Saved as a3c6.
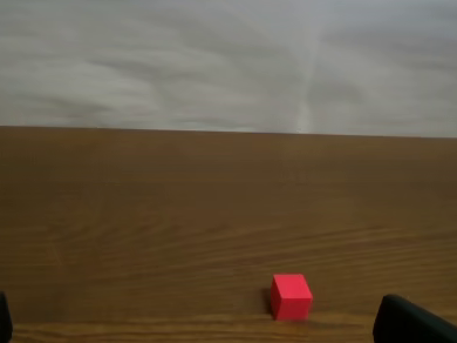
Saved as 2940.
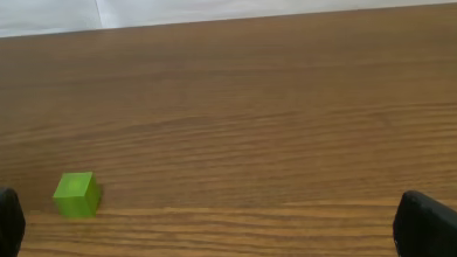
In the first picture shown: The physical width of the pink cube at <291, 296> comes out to 1.3 inches.
